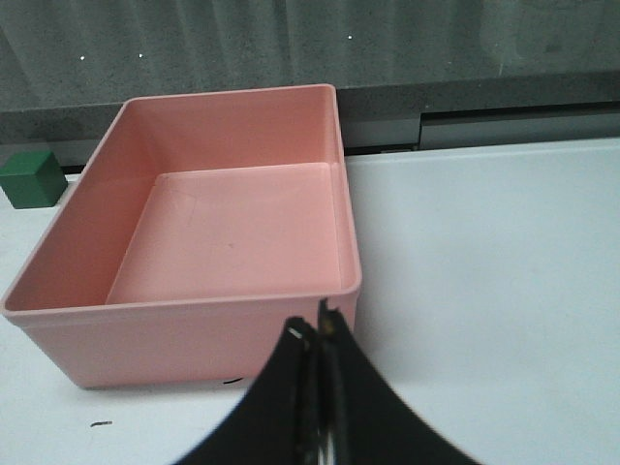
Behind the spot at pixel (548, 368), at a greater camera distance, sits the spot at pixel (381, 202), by seventeen centimetres.
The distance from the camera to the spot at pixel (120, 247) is forty-eight centimetres.
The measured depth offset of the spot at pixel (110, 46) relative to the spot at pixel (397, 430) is sixty-three centimetres.
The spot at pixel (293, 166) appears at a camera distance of fifty-nine centimetres.
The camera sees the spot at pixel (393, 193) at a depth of fifty-four centimetres.
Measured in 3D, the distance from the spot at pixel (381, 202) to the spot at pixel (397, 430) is forty-seven centimetres.
